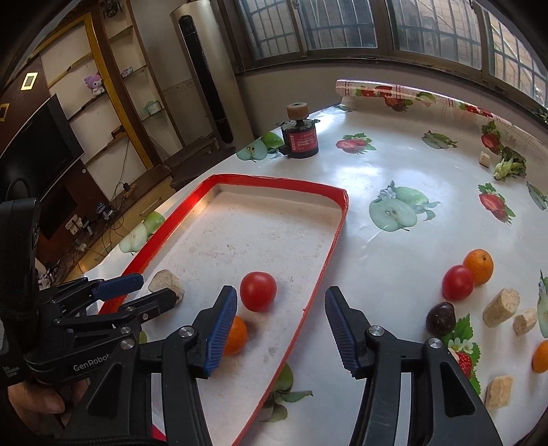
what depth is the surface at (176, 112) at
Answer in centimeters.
Around 158.0cm.
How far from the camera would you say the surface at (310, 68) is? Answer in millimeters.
Around 1141mm.
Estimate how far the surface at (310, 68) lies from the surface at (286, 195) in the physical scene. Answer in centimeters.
Around 145.6cm.
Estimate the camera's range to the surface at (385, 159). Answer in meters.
Around 0.291m.
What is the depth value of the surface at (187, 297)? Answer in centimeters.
Around 20.0cm.
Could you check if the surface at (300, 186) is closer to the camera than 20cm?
No.
